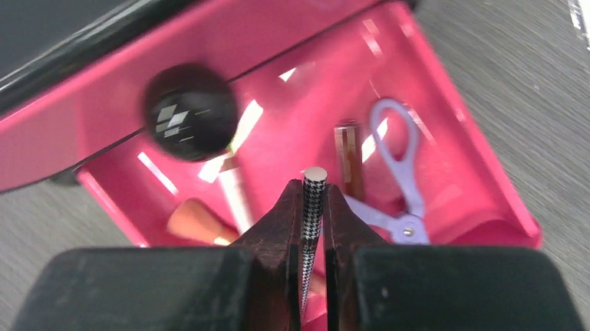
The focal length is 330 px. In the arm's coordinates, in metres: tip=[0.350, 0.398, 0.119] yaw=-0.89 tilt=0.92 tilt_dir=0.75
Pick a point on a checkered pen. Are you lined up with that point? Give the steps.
Checkered pen: pixel (310, 181)
Where the gripper would land if lowered straight down: (329, 180)
Error right in the image ≈ 0.001 m
Error up in the image ≈ 0.007 m
Image right, in the arm's axes = (cos(yaw), sin(yaw)) = (cos(-0.89), sin(-0.89)) = (0.629, -0.777)
Image up, in the arm's axes = (-sin(yaw), cos(yaw)) = (0.777, 0.629)
Move = error right × image right + error up × image up = 0.001 × (0.629, -0.777) + 0.007 × (0.777, 0.629) = (0.006, 0.004) m
Goal = tip + move = (0.350, 0.398) + (0.006, 0.004) = (0.356, 0.402) m
Length of the move = √(0.006² + 0.004²) = 0.007 m
Lined up (within 0.02 m)? 0.007 < 0.02, so yes
